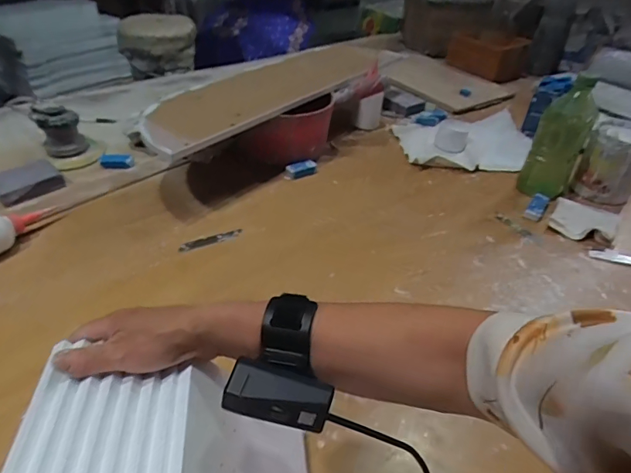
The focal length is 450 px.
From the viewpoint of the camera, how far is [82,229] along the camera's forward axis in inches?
25.64

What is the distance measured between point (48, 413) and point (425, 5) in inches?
58.76

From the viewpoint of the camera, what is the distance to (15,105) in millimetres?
949

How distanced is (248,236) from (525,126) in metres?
0.668

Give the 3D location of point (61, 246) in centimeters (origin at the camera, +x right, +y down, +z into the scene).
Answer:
(-35.9, 1.5, 62.7)

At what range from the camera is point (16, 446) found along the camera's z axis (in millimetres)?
295

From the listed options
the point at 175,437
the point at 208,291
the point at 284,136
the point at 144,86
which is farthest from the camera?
the point at 144,86

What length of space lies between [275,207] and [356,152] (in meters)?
0.283

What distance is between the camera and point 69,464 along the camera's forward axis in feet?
0.941

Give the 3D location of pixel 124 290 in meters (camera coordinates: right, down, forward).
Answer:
(-0.256, 0.074, 0.597)

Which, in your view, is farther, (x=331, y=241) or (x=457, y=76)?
(x=457, y=76)

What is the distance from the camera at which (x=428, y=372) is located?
29.0 centimetres

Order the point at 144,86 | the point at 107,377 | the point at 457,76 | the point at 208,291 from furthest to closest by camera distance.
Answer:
1. the point at 457,76
2. the point at 144,86
3. the point at 208,291
4. the point at 107,377

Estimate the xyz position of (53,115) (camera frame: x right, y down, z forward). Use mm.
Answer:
(-462, -213, 791)

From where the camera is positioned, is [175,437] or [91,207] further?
[91,207]

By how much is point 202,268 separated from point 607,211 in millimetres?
698

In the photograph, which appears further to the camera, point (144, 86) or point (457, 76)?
point (457, 76)

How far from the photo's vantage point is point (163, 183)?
774mm

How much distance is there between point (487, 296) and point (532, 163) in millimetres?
315

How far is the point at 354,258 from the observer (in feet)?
2.183

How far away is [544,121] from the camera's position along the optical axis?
0.760 m

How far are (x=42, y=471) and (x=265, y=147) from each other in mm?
652

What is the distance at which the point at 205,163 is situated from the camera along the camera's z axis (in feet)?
2.789
